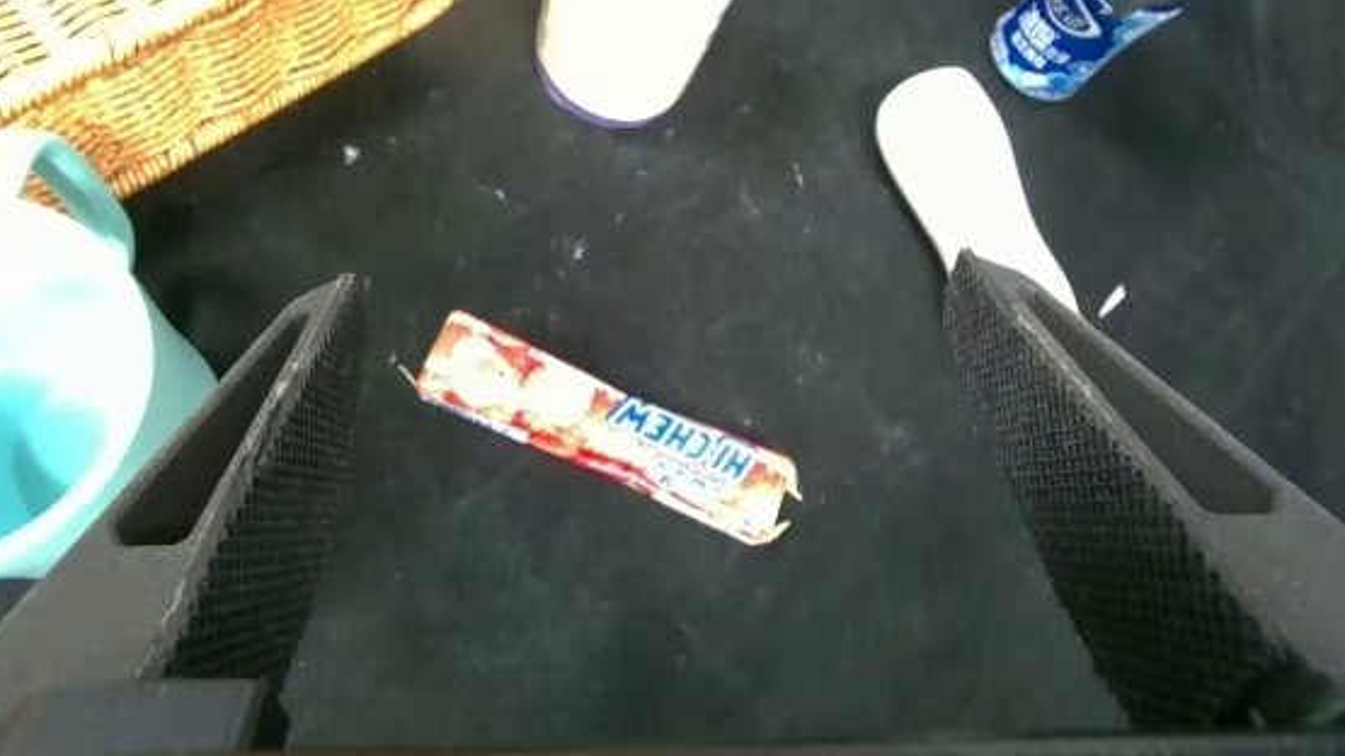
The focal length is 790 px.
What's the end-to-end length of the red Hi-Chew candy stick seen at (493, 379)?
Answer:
Approx. 12.3 centimeters.
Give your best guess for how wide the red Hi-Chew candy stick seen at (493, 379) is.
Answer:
Approx. 2.7 centimeters.
